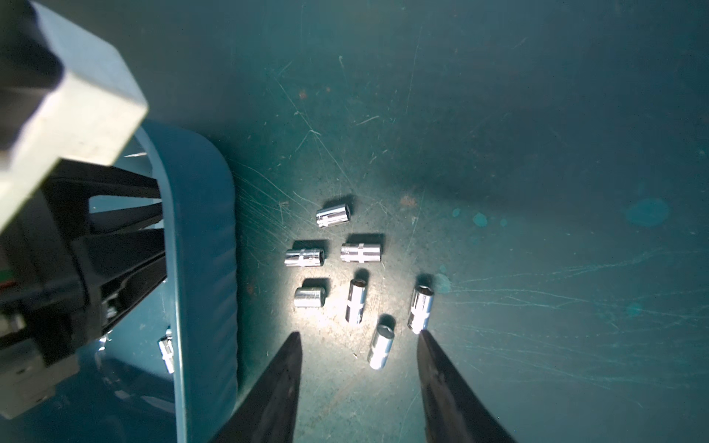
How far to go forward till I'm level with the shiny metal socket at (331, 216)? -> approximately 3.2 inches
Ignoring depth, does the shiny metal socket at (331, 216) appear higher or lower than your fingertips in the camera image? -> higher
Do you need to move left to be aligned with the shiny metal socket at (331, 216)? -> yep
